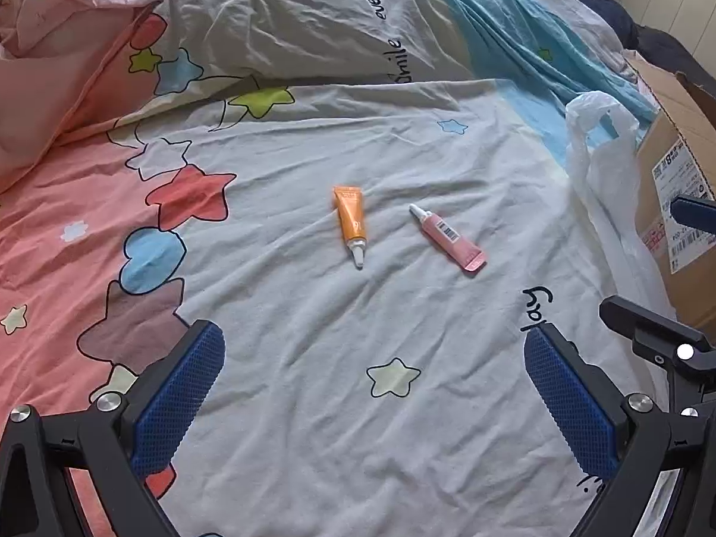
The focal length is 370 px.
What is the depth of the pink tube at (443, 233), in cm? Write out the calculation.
True span ≈ 7.7 cm
Edges: (411, 203), (480, 268)
Apparent span = √((480 − 411)² + (268 − 203)²) = 95 px
Distance = focal length × true span / apparent span = 370 × 7.7 / 95 = 30.0 cm
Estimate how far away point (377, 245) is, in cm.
28.2
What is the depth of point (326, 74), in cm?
38.8
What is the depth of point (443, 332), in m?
0.244
